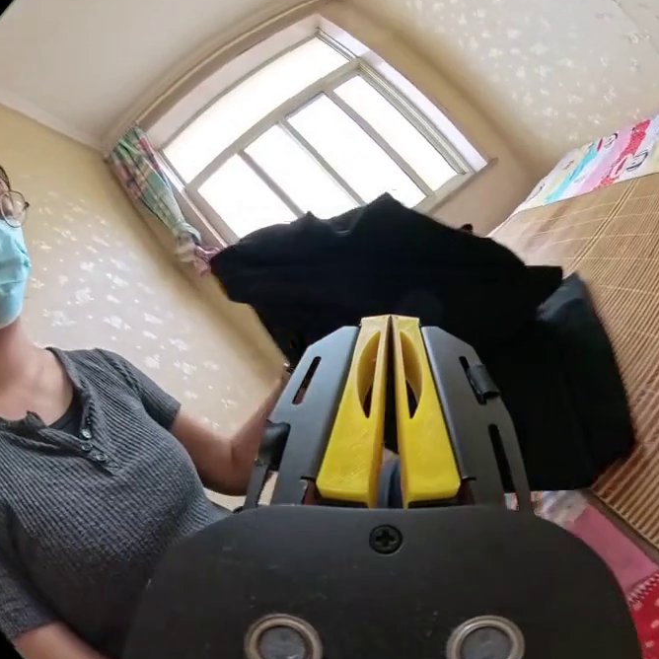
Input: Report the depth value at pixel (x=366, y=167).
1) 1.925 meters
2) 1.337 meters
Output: 1
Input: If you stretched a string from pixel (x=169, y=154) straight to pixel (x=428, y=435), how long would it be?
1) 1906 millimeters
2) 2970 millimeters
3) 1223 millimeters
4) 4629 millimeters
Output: 2
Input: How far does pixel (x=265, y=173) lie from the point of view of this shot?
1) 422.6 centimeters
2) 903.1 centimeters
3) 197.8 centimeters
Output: 3
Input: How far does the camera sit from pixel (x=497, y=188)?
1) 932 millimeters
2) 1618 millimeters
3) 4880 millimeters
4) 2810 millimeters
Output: 2
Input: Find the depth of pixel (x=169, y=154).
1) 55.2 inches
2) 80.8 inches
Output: 2
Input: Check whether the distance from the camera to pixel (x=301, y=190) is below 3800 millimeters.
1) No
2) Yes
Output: 2
